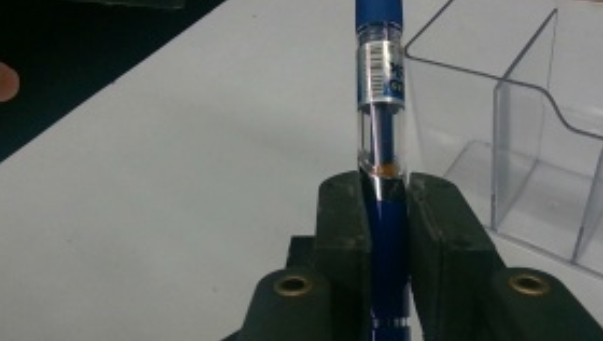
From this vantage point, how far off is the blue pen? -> 9.2 cm
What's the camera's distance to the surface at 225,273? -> 27.0 cm
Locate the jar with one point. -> There isn't a jar in this view.
